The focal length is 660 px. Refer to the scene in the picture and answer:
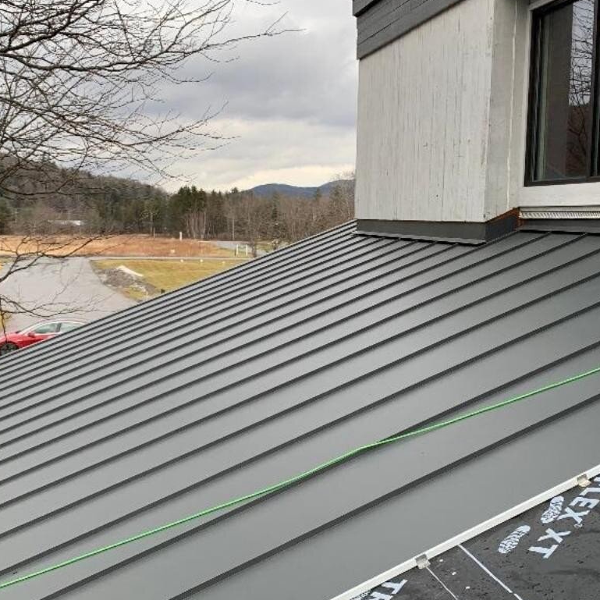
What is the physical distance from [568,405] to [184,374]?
9.13ft

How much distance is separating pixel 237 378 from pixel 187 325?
2.16 m

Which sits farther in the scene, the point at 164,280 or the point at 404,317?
the point at 164,280

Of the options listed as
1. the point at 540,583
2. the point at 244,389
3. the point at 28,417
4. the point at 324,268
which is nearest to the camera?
the point at 540,583

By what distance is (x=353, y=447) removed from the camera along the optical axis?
2690 mm

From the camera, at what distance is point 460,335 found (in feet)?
11.7

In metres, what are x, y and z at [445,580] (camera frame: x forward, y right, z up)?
(1.72, 0.38, -0.73)

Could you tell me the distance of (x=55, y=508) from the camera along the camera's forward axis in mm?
3091

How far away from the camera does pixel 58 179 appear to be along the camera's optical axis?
9.45 meters

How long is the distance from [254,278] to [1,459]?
3.85 metres

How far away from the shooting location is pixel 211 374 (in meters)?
4.36

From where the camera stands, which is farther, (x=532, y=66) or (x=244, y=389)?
(x=532, y=66)

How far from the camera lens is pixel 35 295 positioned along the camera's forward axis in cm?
3036

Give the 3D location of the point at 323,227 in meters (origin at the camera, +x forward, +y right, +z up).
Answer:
(44.30, 1.56, 4.90)

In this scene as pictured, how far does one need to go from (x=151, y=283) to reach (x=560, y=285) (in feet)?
128

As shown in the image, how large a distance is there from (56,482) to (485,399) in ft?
7.27

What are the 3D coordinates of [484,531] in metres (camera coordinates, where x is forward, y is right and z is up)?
(1.88, 0.52, -0.66)

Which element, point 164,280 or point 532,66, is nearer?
point 532,66

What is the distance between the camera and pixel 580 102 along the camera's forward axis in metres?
4.89

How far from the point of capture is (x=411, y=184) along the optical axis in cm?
662

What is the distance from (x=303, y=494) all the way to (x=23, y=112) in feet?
25.9

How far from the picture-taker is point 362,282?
5.65 m

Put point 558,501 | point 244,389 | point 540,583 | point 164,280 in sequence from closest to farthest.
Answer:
point 540,583 → point 558,501 → point 244,389 → point 164,280
